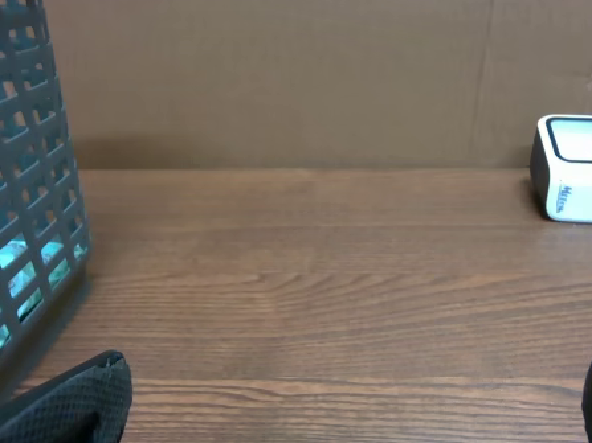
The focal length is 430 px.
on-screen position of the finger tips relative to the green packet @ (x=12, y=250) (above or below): Below.
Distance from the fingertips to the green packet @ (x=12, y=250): 29.3 cm.
